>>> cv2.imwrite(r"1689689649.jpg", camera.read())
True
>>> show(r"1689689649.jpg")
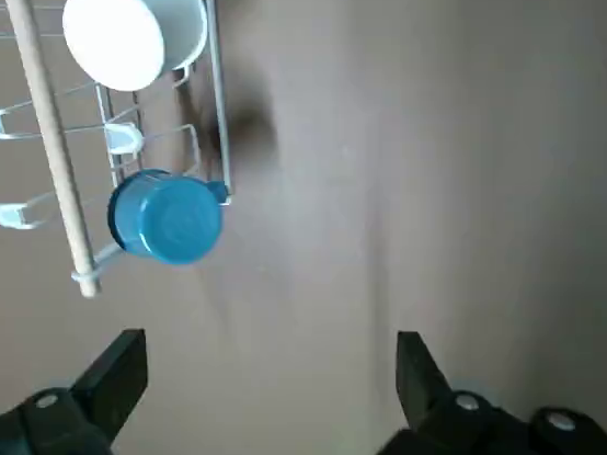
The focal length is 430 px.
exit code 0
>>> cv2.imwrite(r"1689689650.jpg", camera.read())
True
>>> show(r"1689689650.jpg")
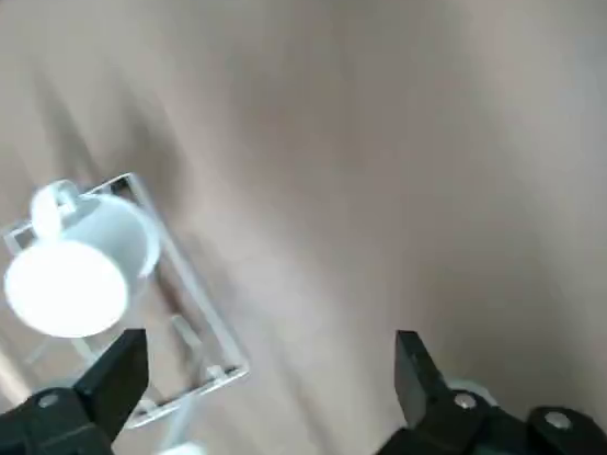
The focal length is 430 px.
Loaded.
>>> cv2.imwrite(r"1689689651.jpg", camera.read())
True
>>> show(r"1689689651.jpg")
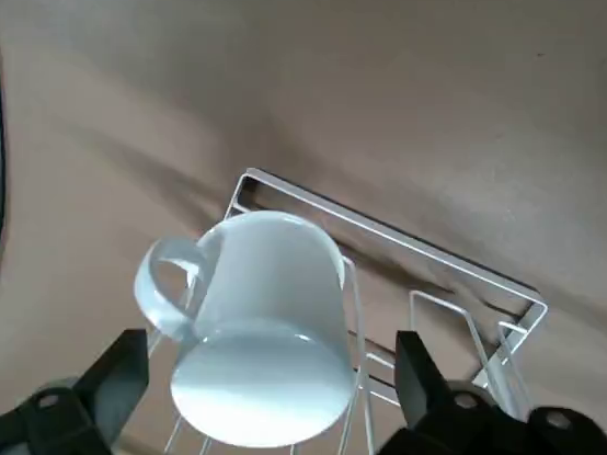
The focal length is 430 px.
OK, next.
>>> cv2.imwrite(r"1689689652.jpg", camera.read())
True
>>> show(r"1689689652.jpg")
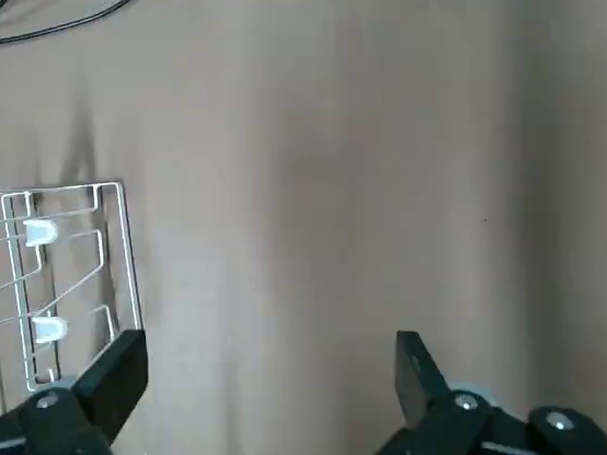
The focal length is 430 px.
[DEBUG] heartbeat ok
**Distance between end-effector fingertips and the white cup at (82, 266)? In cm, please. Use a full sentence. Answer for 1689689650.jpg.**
The separation between the fingertips and the white cup at (82, 266) measures 14.8 cm.

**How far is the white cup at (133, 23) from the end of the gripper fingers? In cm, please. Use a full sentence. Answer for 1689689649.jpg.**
Measured at the fingertips, my distance to the white cup at (133, 23) is 20.3 cm.

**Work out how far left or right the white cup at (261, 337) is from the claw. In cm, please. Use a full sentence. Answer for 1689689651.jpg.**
The left/right gap between the gripper fingers and the white cup at (261, 337) measures 0.4 cm to the left.

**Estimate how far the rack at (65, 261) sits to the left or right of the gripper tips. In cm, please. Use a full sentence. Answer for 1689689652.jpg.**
I need to move sideways to line up with the rack at (65, 261), and the move is 26.9 cm to the left.

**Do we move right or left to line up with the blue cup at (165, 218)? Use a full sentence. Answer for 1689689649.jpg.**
Compared with the jaws, the blue cup at (165, 218) is off to the left.

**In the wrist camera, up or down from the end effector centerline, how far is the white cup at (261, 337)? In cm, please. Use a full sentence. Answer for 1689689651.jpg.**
The vertical component of the white cup at (261, 337)'s offset from the gripper axis, in the wrist image, is 0.4 cm up.

